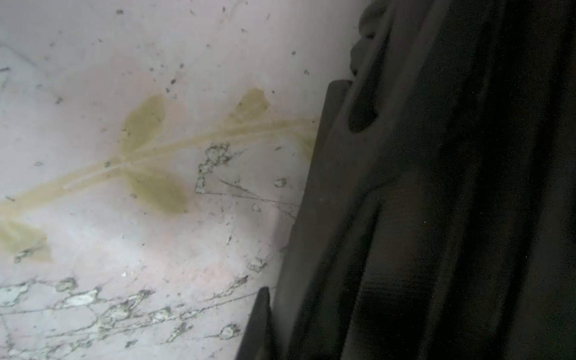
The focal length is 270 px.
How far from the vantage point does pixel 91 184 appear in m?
0.10

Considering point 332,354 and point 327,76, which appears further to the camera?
point 327,76

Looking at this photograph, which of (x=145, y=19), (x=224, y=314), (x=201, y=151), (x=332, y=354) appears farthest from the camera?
(x=224, y=314)

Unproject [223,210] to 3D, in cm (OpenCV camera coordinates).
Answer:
(-3.1, 1.3, 12.9)

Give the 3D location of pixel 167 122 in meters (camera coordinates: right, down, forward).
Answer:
(-0.050, -0.023, 0.109)

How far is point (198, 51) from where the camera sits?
106 mm

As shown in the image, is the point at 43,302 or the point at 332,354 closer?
the point at 332,354

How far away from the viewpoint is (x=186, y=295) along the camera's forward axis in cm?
13.3

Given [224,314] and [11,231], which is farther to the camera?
[224,314]

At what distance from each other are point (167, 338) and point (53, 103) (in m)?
0.11

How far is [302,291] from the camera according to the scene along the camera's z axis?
70mm

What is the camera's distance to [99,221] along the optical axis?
4.33 inches

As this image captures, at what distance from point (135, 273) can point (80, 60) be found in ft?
0.27

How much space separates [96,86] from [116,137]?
0.74 inches

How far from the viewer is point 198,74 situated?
0.11m

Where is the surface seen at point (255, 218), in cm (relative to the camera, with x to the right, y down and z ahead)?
(-1.6, 1.7, 13.6)

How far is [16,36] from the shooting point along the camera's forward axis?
0.278 feet

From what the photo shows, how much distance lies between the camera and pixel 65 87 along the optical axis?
0.09 meters

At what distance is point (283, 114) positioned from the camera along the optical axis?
0.417ft

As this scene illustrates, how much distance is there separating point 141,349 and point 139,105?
4.10 inches

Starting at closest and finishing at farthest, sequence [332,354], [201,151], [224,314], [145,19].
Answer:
[332,354]
[145,19]
[201,151]
[224,314]

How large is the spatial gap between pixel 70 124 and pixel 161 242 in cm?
5.7

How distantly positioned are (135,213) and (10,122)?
51 mm
